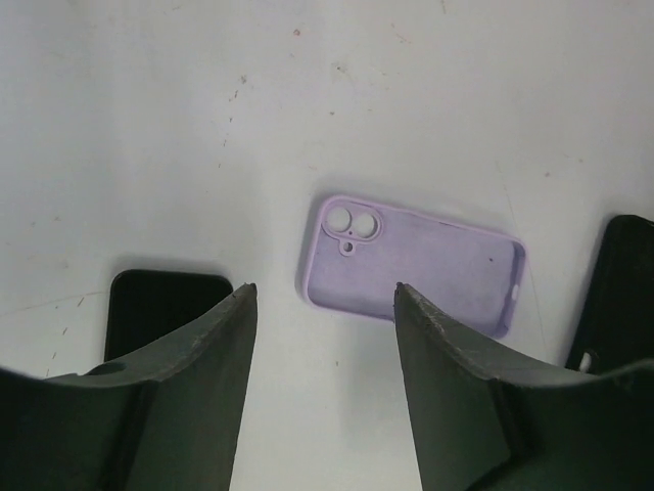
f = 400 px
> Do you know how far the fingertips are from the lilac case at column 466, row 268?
about 0.162 metres
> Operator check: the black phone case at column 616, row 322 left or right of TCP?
right
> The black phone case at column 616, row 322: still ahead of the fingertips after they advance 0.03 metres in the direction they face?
yes
